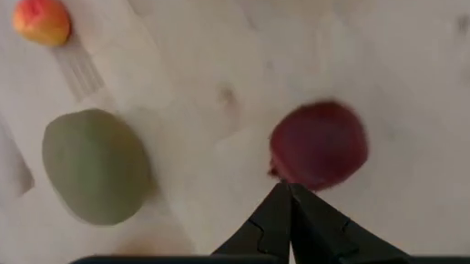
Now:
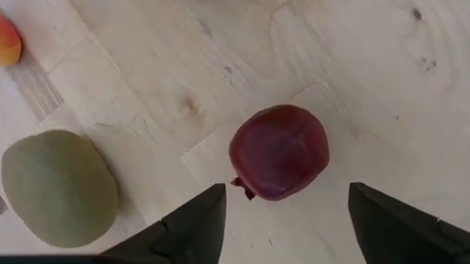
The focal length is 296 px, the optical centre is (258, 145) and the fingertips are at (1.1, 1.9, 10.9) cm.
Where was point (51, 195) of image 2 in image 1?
[90, 170]
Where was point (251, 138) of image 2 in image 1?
[295, 129]
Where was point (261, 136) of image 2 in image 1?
[305, 127]
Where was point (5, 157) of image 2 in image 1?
[48, 130]
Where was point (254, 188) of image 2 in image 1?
[294, 179]
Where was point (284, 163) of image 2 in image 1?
[325, 156]
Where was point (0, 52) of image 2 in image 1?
[49, 32]
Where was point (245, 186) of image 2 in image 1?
[283, 176]
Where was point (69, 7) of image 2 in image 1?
out of view
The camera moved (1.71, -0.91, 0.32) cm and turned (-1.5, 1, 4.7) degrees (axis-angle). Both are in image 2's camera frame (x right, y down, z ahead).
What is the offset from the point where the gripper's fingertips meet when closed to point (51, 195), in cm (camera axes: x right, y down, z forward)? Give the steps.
In image 1: (90, 170)
Lens distortion: small
Without the rotation = (90, 170) rotated by (1.5, -1, -4.7) degrees = (86, 176)
Parallax in x = 86 − 51 = 35 px
Pixels from centre = 86 − 258 = -172 px
Depth = (focal length × move right − pixels from centre × move ahead) ÷ parallax = (296 × 1.71 − (-172) × 0.32) ÷ 35 = (506.16 − (-55.04)) ÷ 35 = 561.2 ÷ 35 = 16.0 cm
Right of the camera = (x − centre x) × depth ÷ focal length = (51 − 258) × 16.0 ÷ 296 = -11.2 cm
Down from the camera = (y − centre y) × depth ÷ focal length = (195 − 145) × 16.0 ÷ 296 = 2.7 cm
From the fingertips = (right, down, depth) − fingertips = (-11.2, 2.7, 16.0) − (1.1, 1.9, 10.9) = (-12.3, 0.8, 5.1) cm
Between the fingers? no
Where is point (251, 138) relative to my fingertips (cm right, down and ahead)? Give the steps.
In image 1: (295, 129)
Lens distortion: small
Without the rotation = (295, 129) rotated by (1.5, -1, -4.7) degrees = (288, 118)
Parallax in x = 288 − 251 = 37 px
Pixels from centre = 288 − 258 = 30 px
Depth = (focal length × move right − pixels from centre × move ahead) ÷ parallax = (296 × 1.71 − 30 × 0.32) ÷ 37 = (506.16 − 9.6) ÷ 37 = 496.56 ÷ 37 = 13.4 cm
Right of the camera = (x − centre x) × depth ÷ focal length = (251 − 258) × 13.4 ÷ 296 = -0.3 cm
Down from the camera = (y − centre y) × depth ÷ focal length = (138 − 145) × 13.4 ÷ 296 = -0.3 cm
From the fingertips = (right, down, depth) − fingertips = (-0.3, -0.3, 13.4) − (1.1, 1.9, 10.9) = (-1.4, -2.2, 2.5) cm
Between the fingers? no
